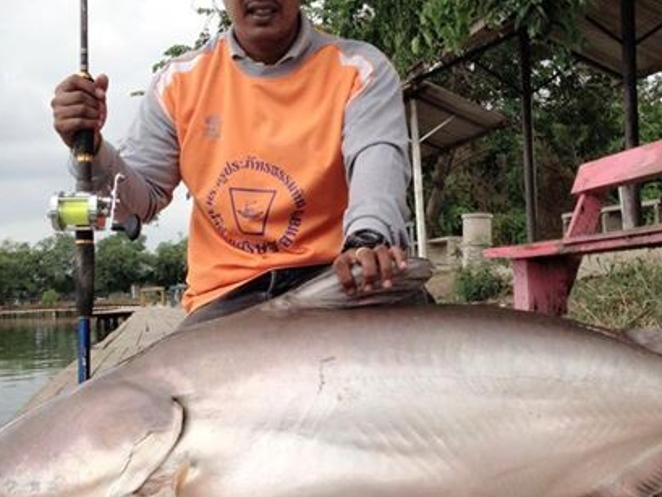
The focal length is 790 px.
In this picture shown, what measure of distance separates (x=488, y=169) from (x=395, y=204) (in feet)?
75.2

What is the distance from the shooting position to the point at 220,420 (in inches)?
66.5

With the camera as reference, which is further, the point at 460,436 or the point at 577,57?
the point at 577,57

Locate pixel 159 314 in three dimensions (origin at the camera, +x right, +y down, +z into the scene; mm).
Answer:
(-4190, 1627, 19453)

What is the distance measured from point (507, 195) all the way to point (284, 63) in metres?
22.6

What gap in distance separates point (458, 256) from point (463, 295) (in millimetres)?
3473

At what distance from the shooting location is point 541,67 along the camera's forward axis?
21196 mm

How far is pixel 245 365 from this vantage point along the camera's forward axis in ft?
5.80

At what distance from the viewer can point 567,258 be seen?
161 inches

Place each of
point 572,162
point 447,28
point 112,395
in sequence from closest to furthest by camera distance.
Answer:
point 112,395, point 447,28, point 572,162

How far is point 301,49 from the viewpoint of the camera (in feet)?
9.29

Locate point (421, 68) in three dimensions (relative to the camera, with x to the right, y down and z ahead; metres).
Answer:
(1.30, -2.57, 11.35)

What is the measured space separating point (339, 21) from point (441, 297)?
4454 millimetres

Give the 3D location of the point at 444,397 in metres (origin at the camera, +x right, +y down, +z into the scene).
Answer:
(0.26, 0.34, 1.81)

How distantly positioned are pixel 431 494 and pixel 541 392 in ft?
1.18

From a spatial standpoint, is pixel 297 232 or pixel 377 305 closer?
pixel 377 305

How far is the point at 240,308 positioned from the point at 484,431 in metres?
1.03

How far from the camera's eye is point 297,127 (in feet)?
9.01

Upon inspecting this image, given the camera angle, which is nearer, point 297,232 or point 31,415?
point 31,415

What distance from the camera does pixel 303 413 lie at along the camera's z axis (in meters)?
1.72

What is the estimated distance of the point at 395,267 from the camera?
1.91 metres

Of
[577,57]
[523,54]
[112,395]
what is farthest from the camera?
[577,57]

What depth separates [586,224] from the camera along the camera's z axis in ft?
14.8
